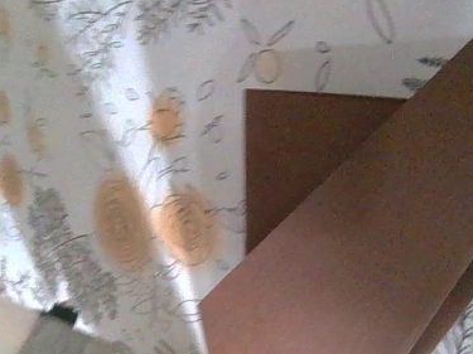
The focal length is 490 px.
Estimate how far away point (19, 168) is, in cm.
26.2
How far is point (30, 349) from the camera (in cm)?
12.3
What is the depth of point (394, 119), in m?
0.103
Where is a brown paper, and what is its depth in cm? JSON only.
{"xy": [408, 252], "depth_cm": 10.6}
